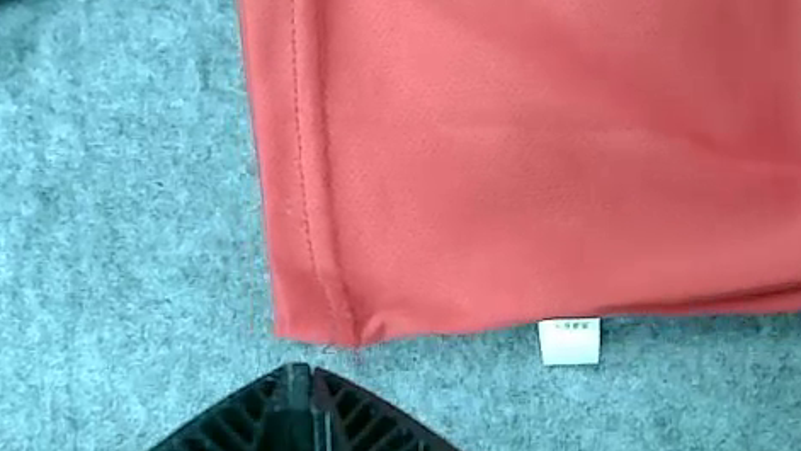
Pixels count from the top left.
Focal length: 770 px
**If the small white label near (568, 342) were dragged vertically to the bottom of the photo, would the bottom-left quarter contain it?**
No.

**If the left and right halves of the photo were swapped, would the small white label near (568, 342) end up in the left half?**
Yes.

